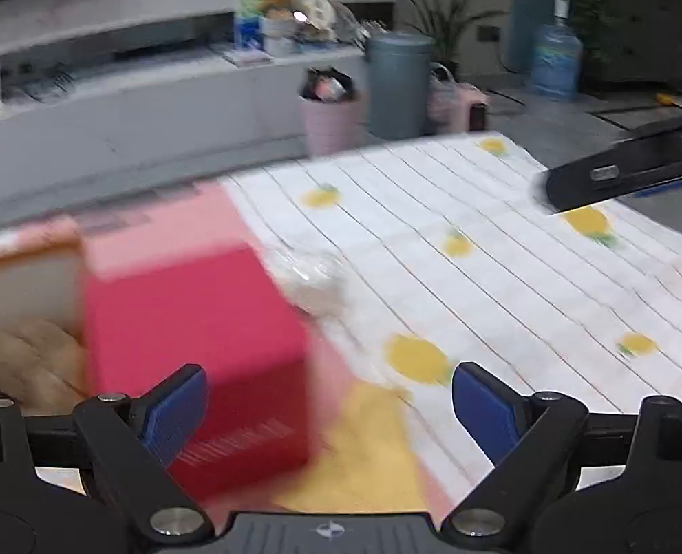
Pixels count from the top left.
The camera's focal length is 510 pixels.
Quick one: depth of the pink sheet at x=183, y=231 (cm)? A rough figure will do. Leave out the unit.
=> 57
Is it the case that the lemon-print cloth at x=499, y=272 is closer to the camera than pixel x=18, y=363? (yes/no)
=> No.
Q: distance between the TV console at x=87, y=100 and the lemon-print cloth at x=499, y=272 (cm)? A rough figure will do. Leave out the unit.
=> 149
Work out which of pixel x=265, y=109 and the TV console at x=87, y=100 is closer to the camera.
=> TV console at x=87, y=100
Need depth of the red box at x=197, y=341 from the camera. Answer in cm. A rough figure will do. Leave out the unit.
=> 27
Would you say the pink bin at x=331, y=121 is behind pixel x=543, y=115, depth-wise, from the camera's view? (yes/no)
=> No.
